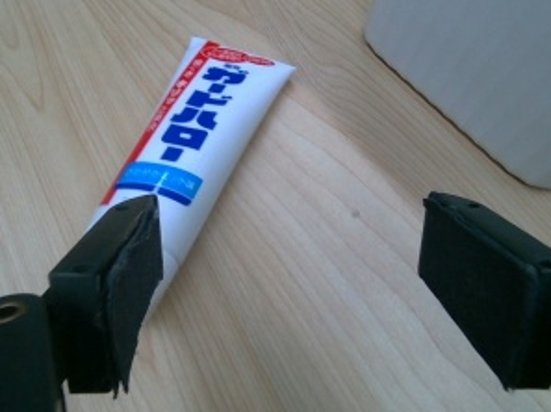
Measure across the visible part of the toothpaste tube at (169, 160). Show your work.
Actual size ≈ 3.9 cm
Edges: (140, 143), (219, 188)
Apparent size = √((219 - 140)² + (188 - 143)²) = 91 px
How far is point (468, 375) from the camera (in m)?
0.167
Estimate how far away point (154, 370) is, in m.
0.162
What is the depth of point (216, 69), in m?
0.206
